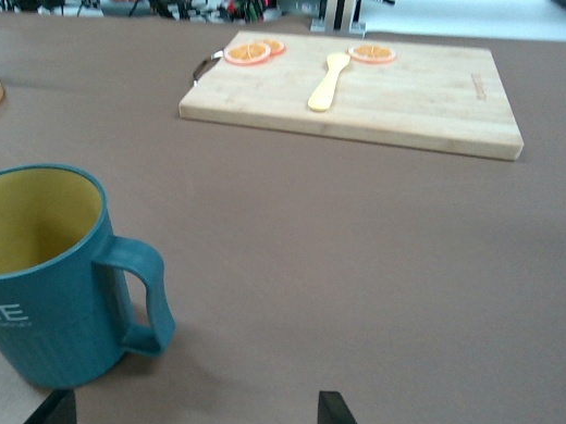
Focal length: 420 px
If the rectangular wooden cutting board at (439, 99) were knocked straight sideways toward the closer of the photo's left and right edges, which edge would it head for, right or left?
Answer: right
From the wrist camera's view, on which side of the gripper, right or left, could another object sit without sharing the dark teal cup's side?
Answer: right
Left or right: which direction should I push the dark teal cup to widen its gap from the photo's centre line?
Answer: left
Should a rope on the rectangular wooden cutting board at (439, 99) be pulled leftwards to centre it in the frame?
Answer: yes
